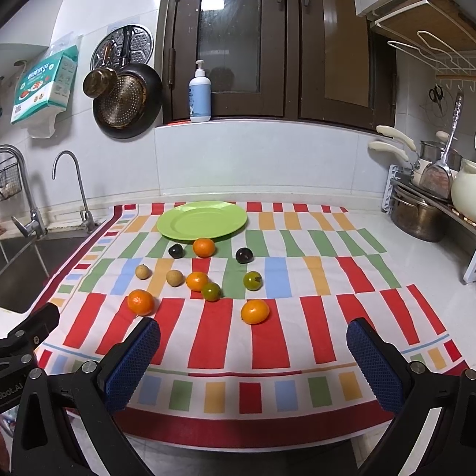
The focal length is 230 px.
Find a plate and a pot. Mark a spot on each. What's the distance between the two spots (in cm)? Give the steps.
Plate: pixel (194, 220), depth ≈ 55.1 cm
Pot: pixel (416, 217), depth ≈ 50.2 cm
Difference in the image plane ≈ 59.8 cm
Depth difference = 55.1 − 50.2 = 4.9 cm
Distance = √(difference in the image plane² + depth difference²) = √(59.8² + 4.9²) = 60.0 cm
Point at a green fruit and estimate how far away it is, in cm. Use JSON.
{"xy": [253, 280], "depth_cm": 33.6}
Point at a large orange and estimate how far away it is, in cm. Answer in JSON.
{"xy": [141, 301], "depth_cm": 27.7}
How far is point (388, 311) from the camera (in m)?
0.30
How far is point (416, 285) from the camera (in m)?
0.34
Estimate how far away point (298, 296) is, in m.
0.34
